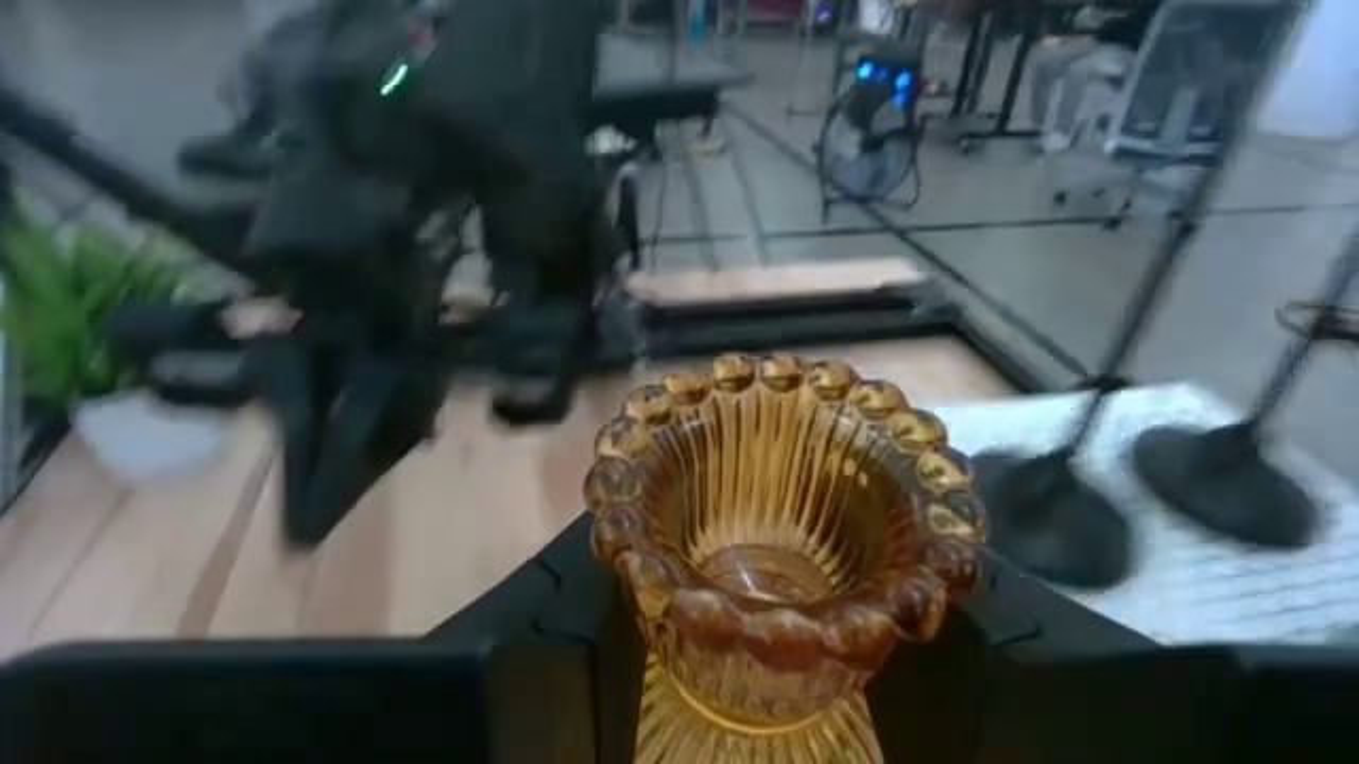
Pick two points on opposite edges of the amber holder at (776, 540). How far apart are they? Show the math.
Actual span: about 3.8 cm
Edges: (608, 560), (979, 560)
Apparent span = 979 - 608 = 371 px
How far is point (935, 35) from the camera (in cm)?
429.9
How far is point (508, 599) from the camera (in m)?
0.066
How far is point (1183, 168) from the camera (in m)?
3.470
